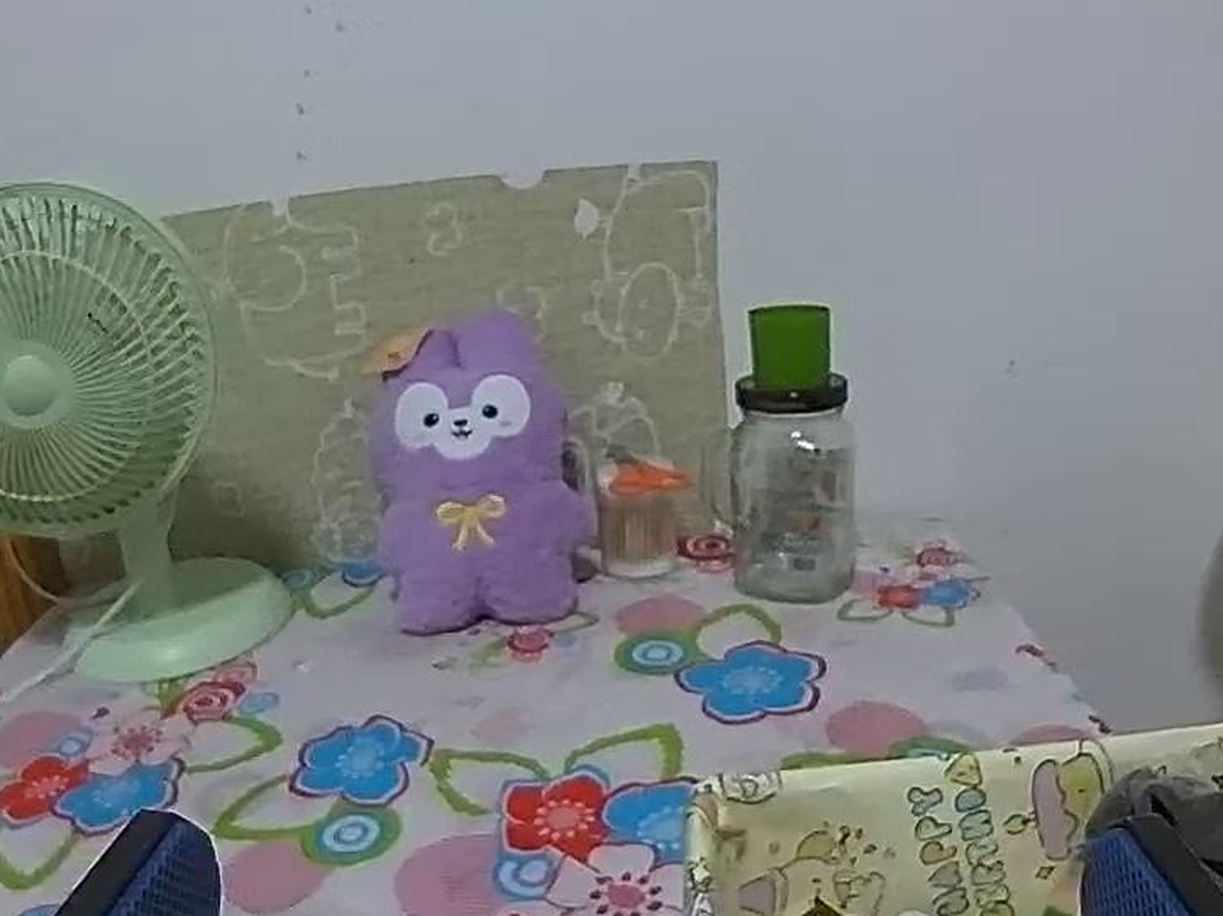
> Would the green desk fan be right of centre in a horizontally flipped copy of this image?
Yes.
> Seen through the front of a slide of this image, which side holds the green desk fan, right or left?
Left.
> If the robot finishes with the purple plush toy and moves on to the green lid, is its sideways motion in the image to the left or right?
Right.
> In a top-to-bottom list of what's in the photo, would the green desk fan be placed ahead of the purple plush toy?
Yes.
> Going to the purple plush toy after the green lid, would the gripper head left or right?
Left.
